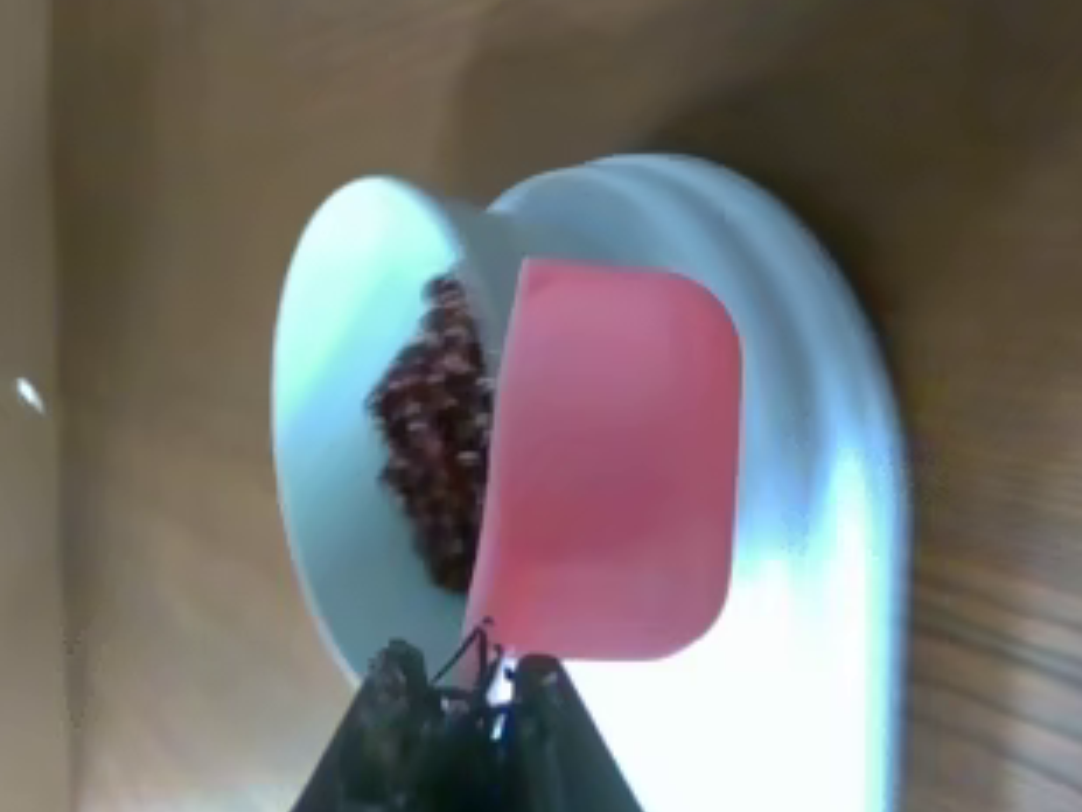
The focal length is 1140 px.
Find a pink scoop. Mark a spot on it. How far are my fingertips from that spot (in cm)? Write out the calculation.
Where the fingertips would meet: pixel (488, 708), depth ≈ 9.5 cm
Pink scoop: pixel (607, 540), depth ≈ 10.7 cm
Forward = object depth − fingertip depth = 10.7 − 9.5 = 1.2 cm
Right of the fingertips ≈ 1.1 cm
Down from the fingertips ≈ -1.1 cm
Total distance = √(forward² + right² + down²) = √(1.2² + 1.1² + (-1.1)²) = 2.0 cm
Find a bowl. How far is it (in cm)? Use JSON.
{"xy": [334, 509], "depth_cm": 30.6}
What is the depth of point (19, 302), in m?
0.982
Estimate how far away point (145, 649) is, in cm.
77.0
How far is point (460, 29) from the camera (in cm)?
39.4
